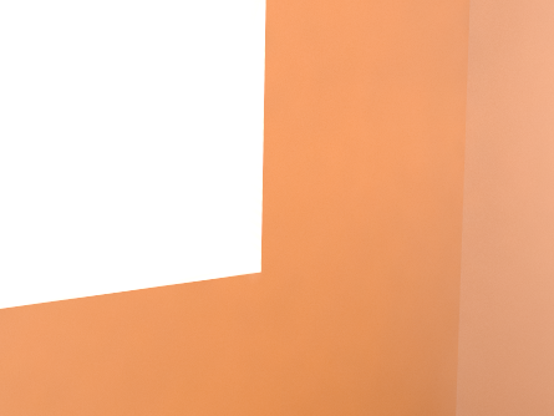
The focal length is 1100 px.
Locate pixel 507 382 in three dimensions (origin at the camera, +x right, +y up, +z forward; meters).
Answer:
(0.94, -0.71, 4.52)

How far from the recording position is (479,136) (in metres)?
4.53

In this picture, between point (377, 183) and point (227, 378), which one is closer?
point (227, 378)

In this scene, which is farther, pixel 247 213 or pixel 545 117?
pixel 545 117

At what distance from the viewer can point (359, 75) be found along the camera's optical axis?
13.5ft

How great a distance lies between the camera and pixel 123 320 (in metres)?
3.47

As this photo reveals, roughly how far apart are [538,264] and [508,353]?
401mm

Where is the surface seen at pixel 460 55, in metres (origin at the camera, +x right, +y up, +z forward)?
(0.75, 0.63, 4.51)

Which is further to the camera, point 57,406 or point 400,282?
point 400,282

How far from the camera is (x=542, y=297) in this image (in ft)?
14.3

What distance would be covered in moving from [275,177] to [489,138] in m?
1.09

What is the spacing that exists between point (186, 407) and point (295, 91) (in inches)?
45.4

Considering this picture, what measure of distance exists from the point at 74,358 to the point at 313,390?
1072 millimetres

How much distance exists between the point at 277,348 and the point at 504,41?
155 cm

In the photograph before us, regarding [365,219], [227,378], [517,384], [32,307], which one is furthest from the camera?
[517,384]

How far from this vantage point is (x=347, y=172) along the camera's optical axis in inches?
162

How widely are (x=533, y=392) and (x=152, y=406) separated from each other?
65.3 inches

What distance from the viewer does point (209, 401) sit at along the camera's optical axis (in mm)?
3753

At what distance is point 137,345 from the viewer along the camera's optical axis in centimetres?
352

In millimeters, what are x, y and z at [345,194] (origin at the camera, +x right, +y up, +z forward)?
(256, 49, 4117)

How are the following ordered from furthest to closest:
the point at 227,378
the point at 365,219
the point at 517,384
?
the point at 517,384 → the point at 365,219 → the point at 227,378

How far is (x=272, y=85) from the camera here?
12.5 ft

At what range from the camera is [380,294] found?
14.1 feet
